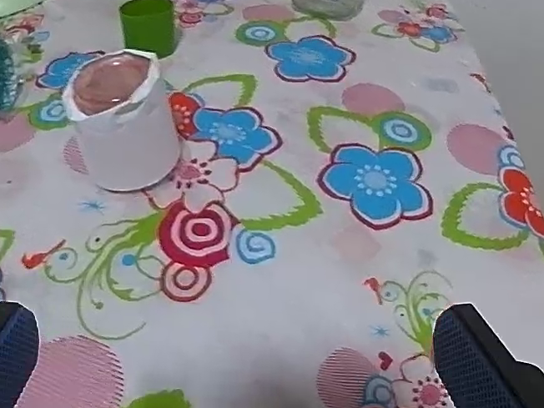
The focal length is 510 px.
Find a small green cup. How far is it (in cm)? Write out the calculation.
Location: (148, 18)
Edge pixels: (122, 29), (175, 25)
Size in the image = sqrt((175 - 122)**2 + (29 - 25)**2) = 53 px
Real size ~ 4.9 cm
Depth = focal length * real size / size in the image = 510 * 4.9 / 53 = 47.2 cm
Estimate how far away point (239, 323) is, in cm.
26.3
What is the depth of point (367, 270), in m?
0.29
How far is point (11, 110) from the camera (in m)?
0.41
